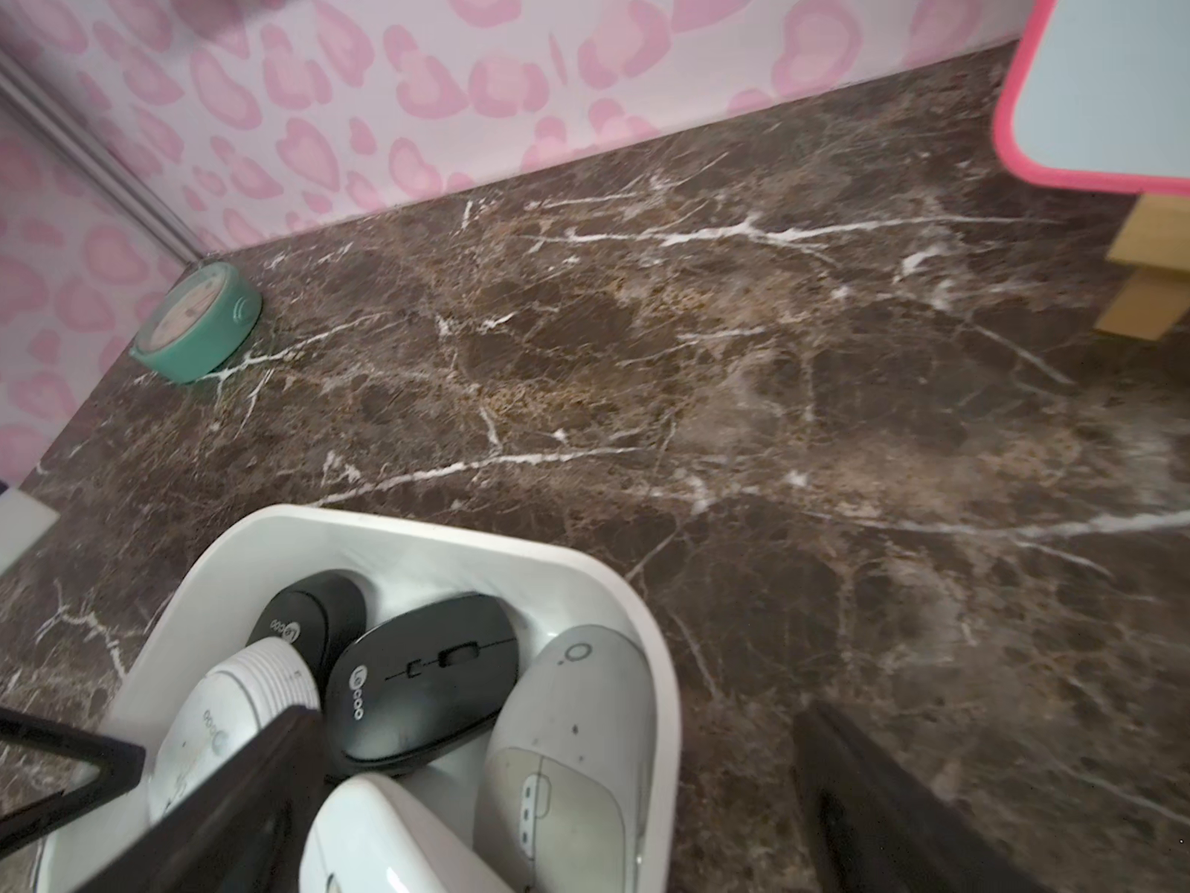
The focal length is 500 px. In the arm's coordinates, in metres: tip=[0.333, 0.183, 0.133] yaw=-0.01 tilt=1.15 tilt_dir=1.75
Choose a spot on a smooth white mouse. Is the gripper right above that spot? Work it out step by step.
Smooth white mouse: pixel (562, 798)
Going straight down, the gripper lands at: (676, 795)
Error right in the picture ≈ -0.027 m
Error up in the picture ≈ -0.003 m
Picture right, in the arm's axes = (cos(yaw), sin(yaw)) = (cos(-0.01), sin(-0.01)) = (1.000, -0.010)
Picture up, in the arm's axes = (-sin(yaw), cos(yaw)) = (0.010, 1.000)
Move = error right × picture right + error up × picture up = -0.027 × (1.000, -0.010) + (-0.003) × (0.010, 1.000) = (-0.027, -0.003) m
Goal = tip + move = (0.333, 0.183) + (-0.027, -0.003) = (0.306, 0.180) m
Distance to move = √((-0.027)² + (-0.003)²) = 0.027 m
Lined up (within 0.02 m)? 0.027 ≥ 0.02, so no
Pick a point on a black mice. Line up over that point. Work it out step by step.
Black mice: pixel (423, 680)
Going straight down, the gripper lands at: (676, 795)
Error right in the picture ≈ -0.099 m
Error up in the picture ≈ 0.039 m
Picture right, in the arm's axes = (cos(yaw), sin(yaw)) = (cos(-0.01), sin(-0.01)) = (1.000, -0.010)
Picture up, in the arm's axes = (-sin(yaw), cos(yaw)) = (0.010, 1.000)
Move = error right × picture right + error up × picture up = -0.099 × (1.000, -0.010) + 0.039 × (0.010, 1.000) = (-0.099, 0.040) m
Goal = tip + move = (0.333, 0.183) + (-0.099, 0.040) = (0.234, 0.223) m
Distance to move = √((-0.099)² + 0.040²) = 0.107 m
Lined up already (within 0.02 m)? 0.107 ≥ 0.02, so no
